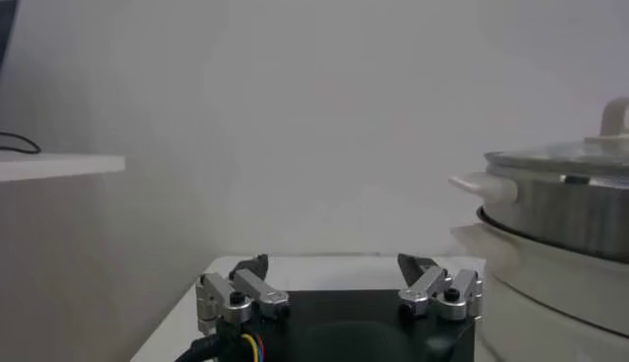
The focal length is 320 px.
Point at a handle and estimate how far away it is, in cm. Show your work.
Position in the image: (496, 189)
Opposite edges: (451, 178), (516, 196)
Span in the image = sqrt((516 - 451)^2 + (196 - 178)^2) = 67 px
True span ≈ 6.8 cm
Depth = focal length * true span / span in the image = 320 * 6.8 / 67 = 32.5 cm
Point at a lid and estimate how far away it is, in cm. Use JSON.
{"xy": [595, 156], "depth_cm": 26.2}
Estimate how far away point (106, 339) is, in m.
0.692
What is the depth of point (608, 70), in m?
0.624
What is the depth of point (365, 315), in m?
0.152
